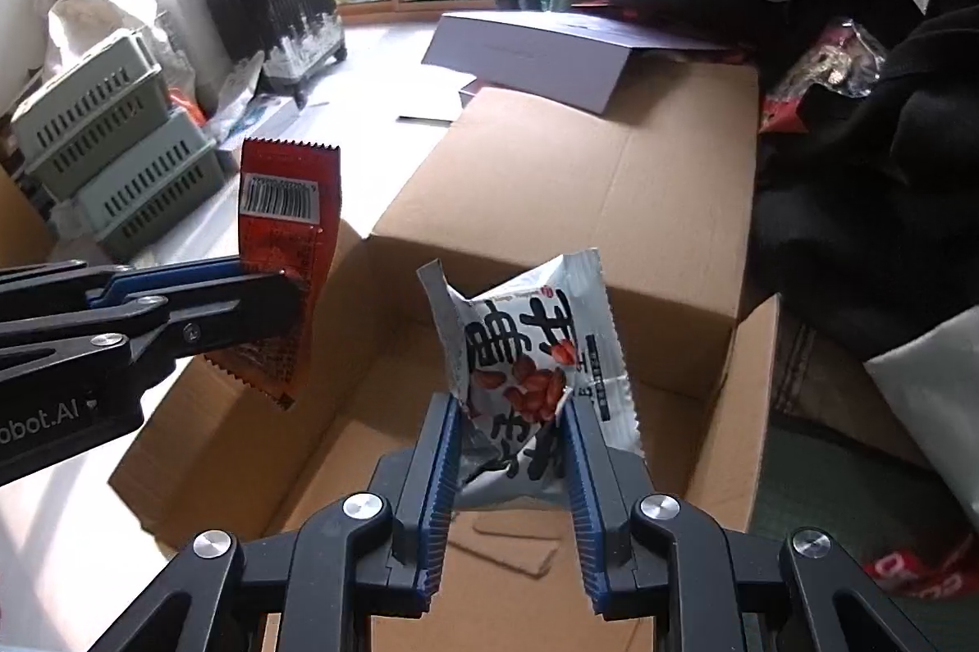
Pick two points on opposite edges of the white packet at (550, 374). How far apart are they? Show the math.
Real size ~ 4.3 cm
Edge pixels: (451, 391), (624, 363)
Size in pixels = sqrt((624 - 451)**2 + (391 - 363)**2) = 175 px
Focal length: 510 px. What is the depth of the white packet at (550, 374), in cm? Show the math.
Distance from the camera = focal length * real size / size in pixels = 510 * 4.3 / 175 = 12.5 cm
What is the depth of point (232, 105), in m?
1.360
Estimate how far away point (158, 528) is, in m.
0.191
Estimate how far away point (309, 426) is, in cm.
30.1
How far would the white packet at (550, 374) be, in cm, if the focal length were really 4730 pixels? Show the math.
Distance from the camera = focal length * real size / size in pixels = 4730 * 4.3 / 175 = 116.2 cm
